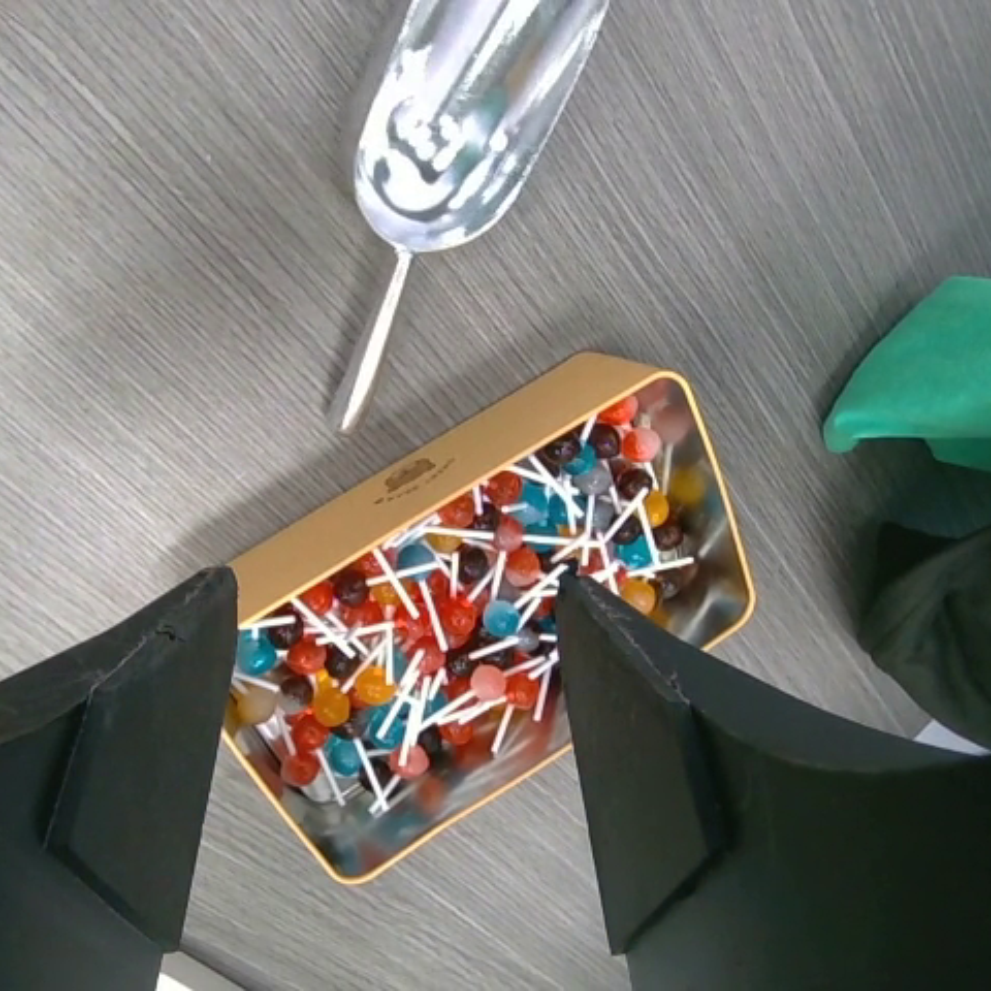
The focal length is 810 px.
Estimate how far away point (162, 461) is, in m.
0.27
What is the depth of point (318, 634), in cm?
29.4
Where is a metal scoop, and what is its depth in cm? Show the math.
Pixel: (459, 102)
Opposite edges: (355, 151), (491, 225)
Size in pixels = √((491 − 355)² + (225 − 151)²) = 155 px
Physical size ≈ 5.1 cm
Depth = focal length × physical size ÷ size in pixels = 810 × 5.1 ÷ 155 = 26.7 cm
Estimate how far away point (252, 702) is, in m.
0.29
